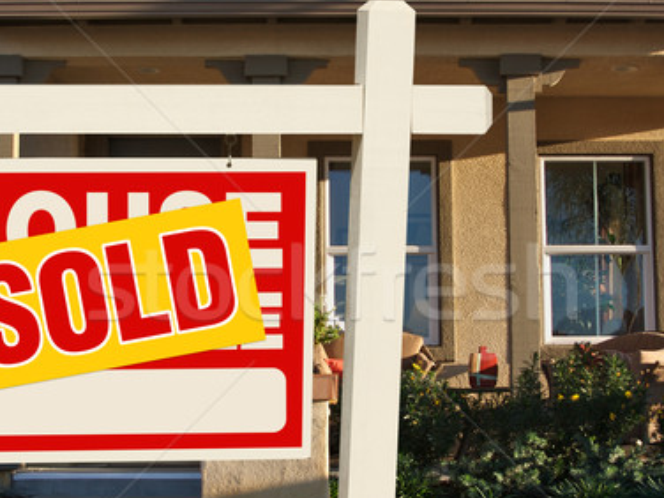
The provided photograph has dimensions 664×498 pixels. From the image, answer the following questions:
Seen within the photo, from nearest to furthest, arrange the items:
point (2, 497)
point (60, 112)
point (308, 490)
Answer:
1. point (60, 112)
2. point (308, 490)
3. point (2, 497)

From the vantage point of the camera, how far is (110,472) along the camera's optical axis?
7.44m

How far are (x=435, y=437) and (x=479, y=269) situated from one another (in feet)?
9.90

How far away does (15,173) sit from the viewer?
1.84 meters

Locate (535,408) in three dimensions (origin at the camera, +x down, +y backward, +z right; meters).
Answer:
(1.19, -7.35, 1.52)

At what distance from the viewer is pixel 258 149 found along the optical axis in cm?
741

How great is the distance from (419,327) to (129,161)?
8.29 meters

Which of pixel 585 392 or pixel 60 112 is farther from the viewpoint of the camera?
pixel 585 392

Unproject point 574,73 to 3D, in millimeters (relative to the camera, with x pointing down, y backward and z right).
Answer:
(-1622, -9245, 2245)

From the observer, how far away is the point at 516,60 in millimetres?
8336

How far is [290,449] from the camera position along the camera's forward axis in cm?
186

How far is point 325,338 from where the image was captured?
8.31 m

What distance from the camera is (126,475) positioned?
7342 mm

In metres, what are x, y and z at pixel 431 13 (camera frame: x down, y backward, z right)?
(-1.90, -8.07, 0.80)

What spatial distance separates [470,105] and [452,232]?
806cm

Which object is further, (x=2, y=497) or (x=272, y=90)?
(x=2, y=497)

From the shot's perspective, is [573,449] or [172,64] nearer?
[573,449]

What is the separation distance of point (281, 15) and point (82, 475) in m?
3.90

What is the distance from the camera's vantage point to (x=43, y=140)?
30.1ft

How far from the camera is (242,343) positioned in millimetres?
1839

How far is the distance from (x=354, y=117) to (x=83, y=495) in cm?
607

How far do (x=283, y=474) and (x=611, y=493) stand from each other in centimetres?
217

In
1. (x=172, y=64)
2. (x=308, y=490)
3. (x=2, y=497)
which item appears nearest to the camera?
(x=308, y=490)
